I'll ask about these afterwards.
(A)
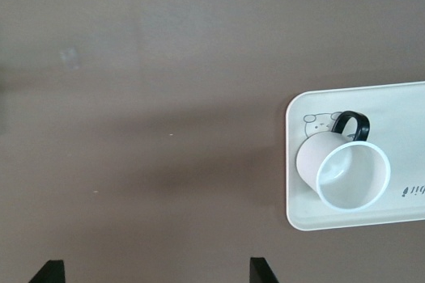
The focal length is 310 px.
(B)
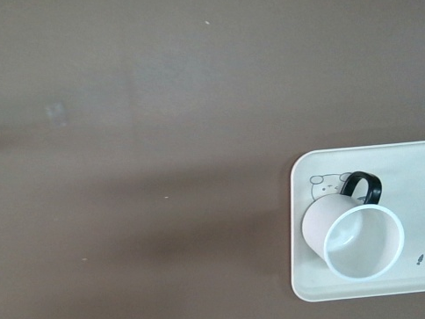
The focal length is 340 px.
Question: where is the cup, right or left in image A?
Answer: Right.

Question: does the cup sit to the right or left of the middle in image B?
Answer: Right.

